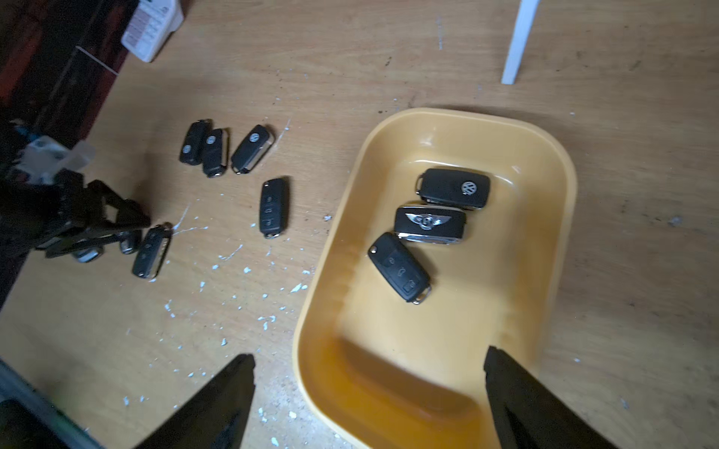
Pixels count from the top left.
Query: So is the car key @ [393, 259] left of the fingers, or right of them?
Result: The answer is right.
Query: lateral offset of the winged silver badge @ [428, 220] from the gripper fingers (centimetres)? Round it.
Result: Best guess: 6 cm to the right.
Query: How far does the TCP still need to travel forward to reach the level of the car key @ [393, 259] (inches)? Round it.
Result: 5 in along the approach axis.
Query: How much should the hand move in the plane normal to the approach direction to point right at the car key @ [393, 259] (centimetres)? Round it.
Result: It's 3 cm to the right and 5 cm down.
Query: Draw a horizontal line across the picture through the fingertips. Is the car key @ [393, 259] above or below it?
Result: The car key @ [393, 259] appears above the fingertips in the picture.
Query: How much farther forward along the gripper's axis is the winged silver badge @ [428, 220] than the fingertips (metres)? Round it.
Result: Approx. 0.15 m.
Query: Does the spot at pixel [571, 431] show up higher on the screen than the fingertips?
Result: No.
